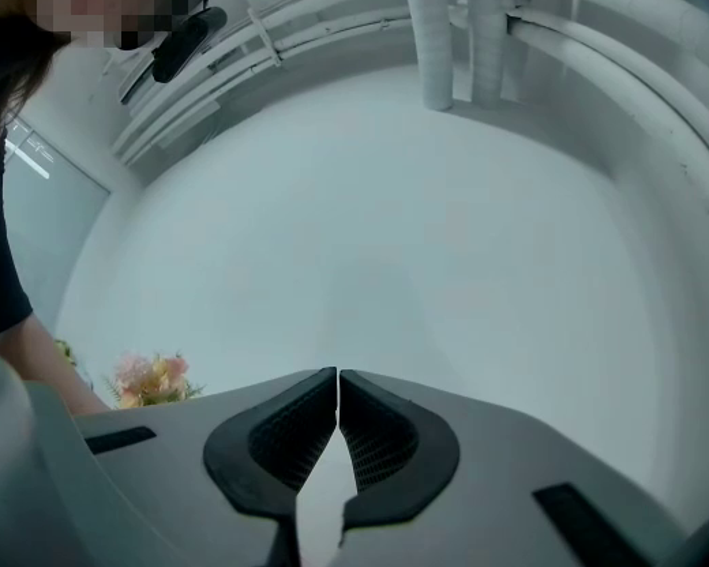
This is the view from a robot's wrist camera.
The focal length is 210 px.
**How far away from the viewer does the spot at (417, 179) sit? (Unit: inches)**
20.3 inches

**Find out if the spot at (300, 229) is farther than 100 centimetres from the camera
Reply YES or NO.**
NO

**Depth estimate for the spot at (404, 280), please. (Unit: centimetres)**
43.5 centimetres

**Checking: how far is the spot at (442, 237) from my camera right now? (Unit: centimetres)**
44.4 centimetres

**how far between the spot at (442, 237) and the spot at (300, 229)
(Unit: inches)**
14.7 inches

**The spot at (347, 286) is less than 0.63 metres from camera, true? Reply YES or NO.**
YES

